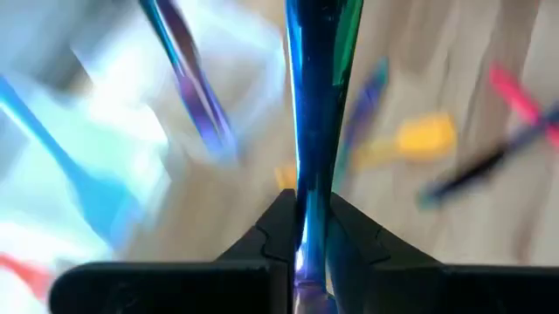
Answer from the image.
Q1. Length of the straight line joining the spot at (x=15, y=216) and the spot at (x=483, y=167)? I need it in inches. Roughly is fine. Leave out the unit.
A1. 19

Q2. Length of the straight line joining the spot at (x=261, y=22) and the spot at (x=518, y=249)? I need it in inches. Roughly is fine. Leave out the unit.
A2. 15

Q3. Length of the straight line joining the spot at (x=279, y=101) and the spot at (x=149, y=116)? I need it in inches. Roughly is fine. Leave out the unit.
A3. 7

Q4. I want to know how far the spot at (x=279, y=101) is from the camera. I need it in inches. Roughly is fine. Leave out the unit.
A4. 14

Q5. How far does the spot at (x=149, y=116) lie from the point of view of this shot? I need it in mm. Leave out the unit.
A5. 358

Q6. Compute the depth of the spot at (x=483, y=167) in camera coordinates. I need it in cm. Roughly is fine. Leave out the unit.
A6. 30

